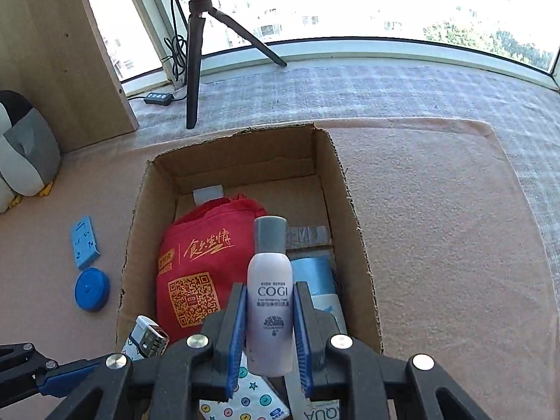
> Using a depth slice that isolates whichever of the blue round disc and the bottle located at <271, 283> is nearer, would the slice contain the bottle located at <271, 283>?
yes
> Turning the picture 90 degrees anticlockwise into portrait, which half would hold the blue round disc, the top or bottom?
bottom
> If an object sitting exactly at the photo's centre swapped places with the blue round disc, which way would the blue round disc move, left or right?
right
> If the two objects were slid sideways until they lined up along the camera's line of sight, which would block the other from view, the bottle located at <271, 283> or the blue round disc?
the bottle
